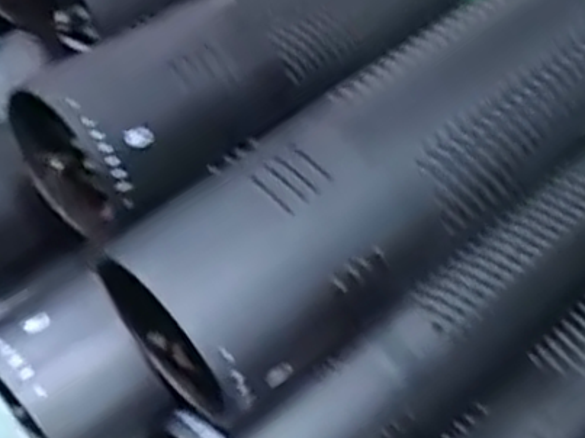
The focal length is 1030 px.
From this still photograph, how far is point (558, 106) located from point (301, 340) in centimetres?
10.1

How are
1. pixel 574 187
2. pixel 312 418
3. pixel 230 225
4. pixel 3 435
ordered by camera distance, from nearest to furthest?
pixel 230 225, pixel 312 418, pixel 574 187, pixel 3 435

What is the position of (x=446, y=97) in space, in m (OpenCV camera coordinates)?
(0.042, -0.033, 0.282)

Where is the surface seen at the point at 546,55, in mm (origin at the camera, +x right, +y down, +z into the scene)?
(72, -46, 290)

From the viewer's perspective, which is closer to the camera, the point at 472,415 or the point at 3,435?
the point at 472,415

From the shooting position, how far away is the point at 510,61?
0.952 feet

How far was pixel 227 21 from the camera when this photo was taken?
341 mm

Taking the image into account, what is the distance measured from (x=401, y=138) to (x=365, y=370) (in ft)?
0.227

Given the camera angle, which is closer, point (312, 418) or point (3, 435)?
point (312, 418)

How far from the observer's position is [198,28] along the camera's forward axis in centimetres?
33.8

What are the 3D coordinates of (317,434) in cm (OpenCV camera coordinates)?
(0.7, 6.1, 29.1)

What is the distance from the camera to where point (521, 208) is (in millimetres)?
314

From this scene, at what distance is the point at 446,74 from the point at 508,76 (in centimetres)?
1.8

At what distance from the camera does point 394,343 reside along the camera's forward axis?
298 mm

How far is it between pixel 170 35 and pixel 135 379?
0.363ft

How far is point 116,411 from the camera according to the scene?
0.299 meters

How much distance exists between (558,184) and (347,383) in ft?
0.305

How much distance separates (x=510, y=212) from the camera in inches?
12.32

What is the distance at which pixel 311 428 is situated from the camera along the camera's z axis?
290mm

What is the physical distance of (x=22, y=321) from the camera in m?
0.290

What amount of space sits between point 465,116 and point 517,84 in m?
0.020

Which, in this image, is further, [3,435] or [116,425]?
[3,435]

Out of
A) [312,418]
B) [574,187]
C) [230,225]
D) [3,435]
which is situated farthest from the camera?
[3,435]
